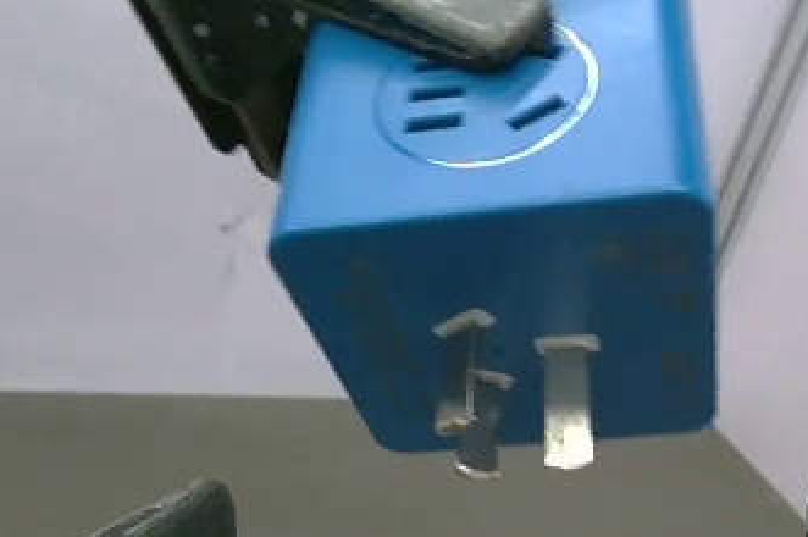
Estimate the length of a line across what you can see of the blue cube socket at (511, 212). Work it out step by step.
True size: about 5.7 cm
Endpoints: (271, 246), (711, 184)
Size in pixels = sqrt((711 - 271)^2 + (246 - 184)^2) = 444 px
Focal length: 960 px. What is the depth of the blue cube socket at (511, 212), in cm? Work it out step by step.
Depth = focal length * true size / size in pixels = 960 * 5.7 / 444 = 12.3 cm
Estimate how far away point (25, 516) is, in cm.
59.0
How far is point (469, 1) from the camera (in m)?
0.13
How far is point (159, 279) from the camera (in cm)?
76.7
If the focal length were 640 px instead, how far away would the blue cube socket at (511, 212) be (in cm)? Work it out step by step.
Depth = focal length * true size / size in pixels = 640 * 5.7 / 444 = 8.2 cm
